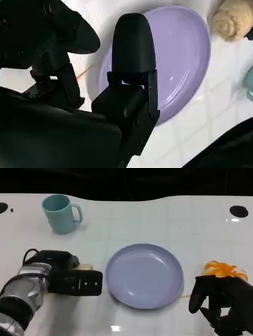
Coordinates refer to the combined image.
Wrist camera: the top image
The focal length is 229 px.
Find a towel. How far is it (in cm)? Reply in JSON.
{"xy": [232, 17], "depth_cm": 31.3}
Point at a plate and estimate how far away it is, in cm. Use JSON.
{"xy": [181, 57], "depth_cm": 34.3}
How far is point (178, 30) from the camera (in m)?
0.317
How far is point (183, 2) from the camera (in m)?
0.304
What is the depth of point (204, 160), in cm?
74.8
